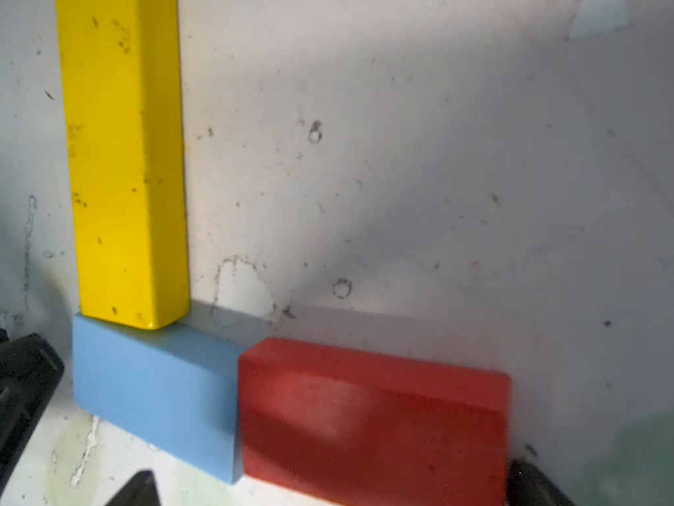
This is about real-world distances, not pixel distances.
Q: distance between point <234, 140> and point <110, 131>?
32 mm

depth of point <248, 85>
107 mm

Tell me the distance from the viewpoint to point <234, 140>.
111 mm

Quick check: how far is point <441, 359> from point <635, 427>?
37 mm

